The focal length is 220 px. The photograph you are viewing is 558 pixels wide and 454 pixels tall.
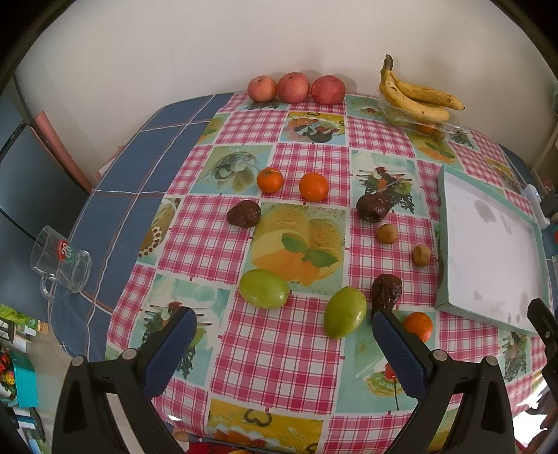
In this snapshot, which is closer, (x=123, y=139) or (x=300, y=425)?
(x=300, y=425)

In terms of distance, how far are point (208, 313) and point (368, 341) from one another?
6.96 inches

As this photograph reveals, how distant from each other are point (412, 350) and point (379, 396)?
0.492ft

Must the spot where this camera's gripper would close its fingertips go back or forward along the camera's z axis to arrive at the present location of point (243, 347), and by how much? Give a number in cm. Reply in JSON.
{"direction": "forward", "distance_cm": 6.9}

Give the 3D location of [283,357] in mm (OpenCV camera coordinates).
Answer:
(0, 111, 193)

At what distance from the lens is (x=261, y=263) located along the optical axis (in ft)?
0.81

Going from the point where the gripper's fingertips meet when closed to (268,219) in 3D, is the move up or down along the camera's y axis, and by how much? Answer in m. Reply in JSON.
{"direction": "up", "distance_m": 0.068}

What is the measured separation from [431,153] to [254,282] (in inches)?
15.21

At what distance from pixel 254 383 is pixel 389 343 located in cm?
15.0

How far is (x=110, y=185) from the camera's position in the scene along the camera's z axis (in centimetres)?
36.0

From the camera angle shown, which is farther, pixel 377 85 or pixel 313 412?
pixel 377 85

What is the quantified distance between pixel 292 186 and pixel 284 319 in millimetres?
179

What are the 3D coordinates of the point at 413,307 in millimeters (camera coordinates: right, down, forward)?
(150, 70, 205)

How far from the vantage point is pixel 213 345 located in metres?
0.20

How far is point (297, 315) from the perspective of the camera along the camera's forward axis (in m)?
0.22

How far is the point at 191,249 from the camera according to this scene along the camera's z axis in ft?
0.86

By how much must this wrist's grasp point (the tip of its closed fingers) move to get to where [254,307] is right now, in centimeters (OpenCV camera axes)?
(-3.0, 3.3, 9.4)

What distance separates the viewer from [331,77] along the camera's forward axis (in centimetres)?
35.5

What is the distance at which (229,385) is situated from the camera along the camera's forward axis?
0.18 meters

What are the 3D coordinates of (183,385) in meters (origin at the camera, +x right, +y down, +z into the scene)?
(-0.106, 0.149, 0.176)

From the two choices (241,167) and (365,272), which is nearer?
(365,272)

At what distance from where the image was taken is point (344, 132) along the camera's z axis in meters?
0.34

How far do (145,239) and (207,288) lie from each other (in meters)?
0.14

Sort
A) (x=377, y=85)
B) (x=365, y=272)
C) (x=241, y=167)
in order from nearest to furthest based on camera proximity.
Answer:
(x=365, y=272), (x=241, y=167), (x=377, y=85)

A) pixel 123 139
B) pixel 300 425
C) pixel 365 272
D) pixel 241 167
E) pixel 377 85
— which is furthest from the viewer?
pixel 123 139

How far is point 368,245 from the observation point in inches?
9.65

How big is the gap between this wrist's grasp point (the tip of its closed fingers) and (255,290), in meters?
0.08
